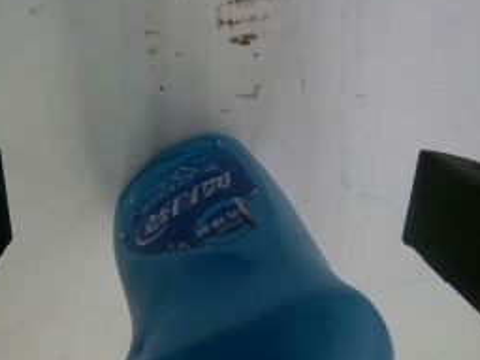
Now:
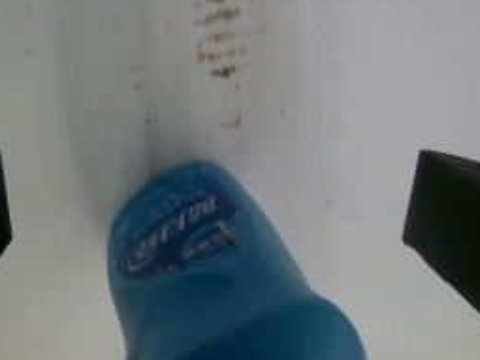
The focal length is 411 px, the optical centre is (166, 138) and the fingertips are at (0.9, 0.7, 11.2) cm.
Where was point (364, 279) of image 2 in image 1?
[376, 261]
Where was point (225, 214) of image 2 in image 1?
[241, 191]
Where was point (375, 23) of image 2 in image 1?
out of view
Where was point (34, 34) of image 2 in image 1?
out of view
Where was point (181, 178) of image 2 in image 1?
[194, 150]
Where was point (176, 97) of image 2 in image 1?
[191, 64]
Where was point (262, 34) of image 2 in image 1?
[287, 0]
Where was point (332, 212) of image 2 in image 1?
[348, 191]
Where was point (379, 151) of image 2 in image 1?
[401, 130]
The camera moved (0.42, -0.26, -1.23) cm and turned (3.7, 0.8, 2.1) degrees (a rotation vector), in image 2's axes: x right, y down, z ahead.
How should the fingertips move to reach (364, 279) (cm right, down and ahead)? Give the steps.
In image 1: (376, 261)
Lens distortion: small
Without the rotation = (376, 261) rotated by (-3.7, -0.8, -2.1) degrees = (378, 282)
Disparity in x = 378 - 364 = 14 px
Pixels from centre = 378 - 166 = 212 px
Depth = (focal length * move right - pixels from centre * move ahead) / disparity = (411 * 0.42 - 212 * (-1.23)) / 14 = (172.62 - (-260.76)) / 14 = 433.38 / 14 = 31.0 cm
Right of the camera = (x - centre x) * depth / focal length = (364 - 166) * 31.0 / 411 = 14.9 cm
Down from the camera = (y - centre y) * depth / focal length = (279 - 138) * 31.0 / 411 = 10.6 cm
Offset = (right, down, depth) - fingertips = (14.9, 10.6, 31.0) - (0.9, 0.7, 11.2) = (14.0, 9.9, 19.8) cm
Between the fingers? no
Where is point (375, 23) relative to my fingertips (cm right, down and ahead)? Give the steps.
In image 1: out of view, so can't triangulate
Estimated depth ≈ 26.2 cm
Right of the camera = (x - centre x) * depth / focal length = (375 - 166) * 26.2 / 411 = 13.3 cm
Down from the camera = (y - centre y) * depth / focal length = (23 - 138) * 26.2 / 411 = -7.3 cm
Offset = (right, down, depth) - fingertips = (13.3, -7.3, 26.2) - (0.9, 0.7, 11.2) = (12.4, -8.0, 15.0) cm
Between the fingers? no
